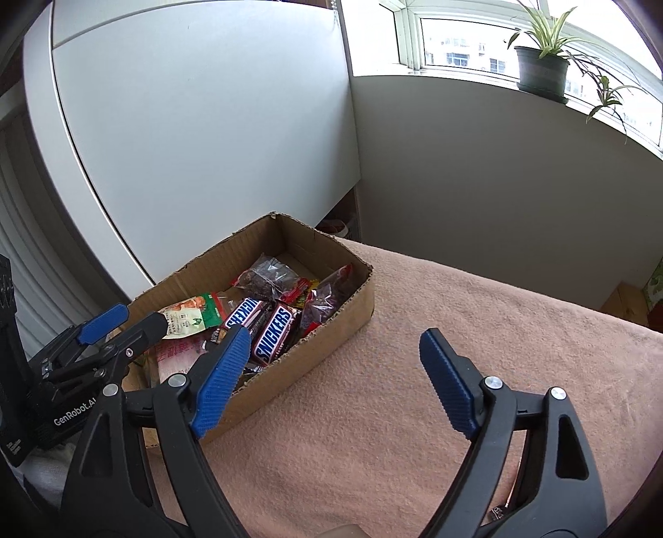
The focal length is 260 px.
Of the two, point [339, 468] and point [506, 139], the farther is point [506, 139].
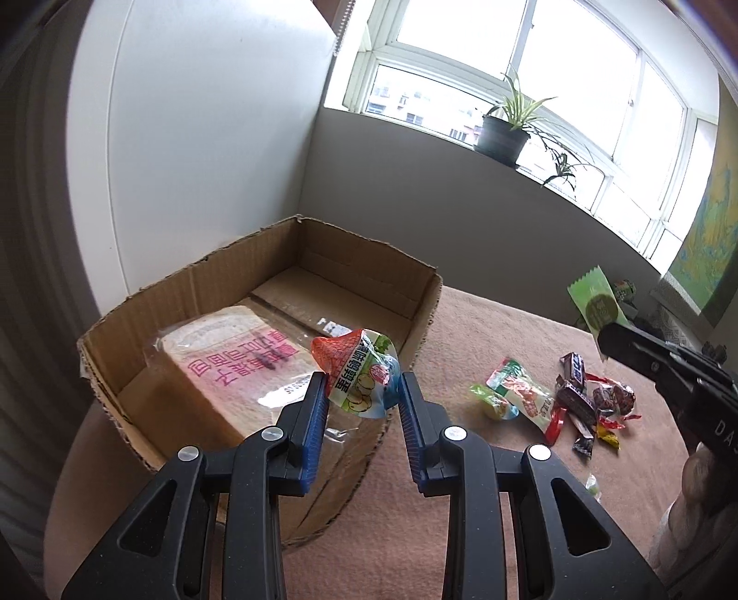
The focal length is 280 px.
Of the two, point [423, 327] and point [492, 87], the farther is point [492, 87].
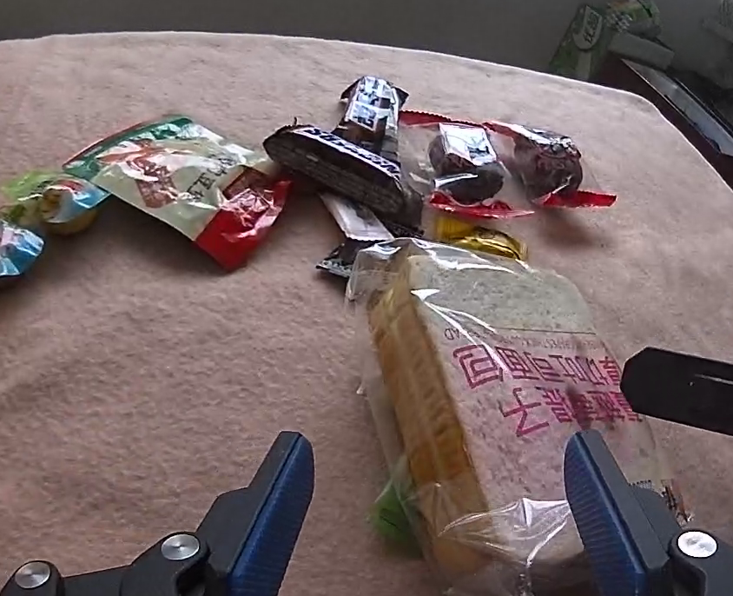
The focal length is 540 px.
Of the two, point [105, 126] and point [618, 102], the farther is point [618, 102].
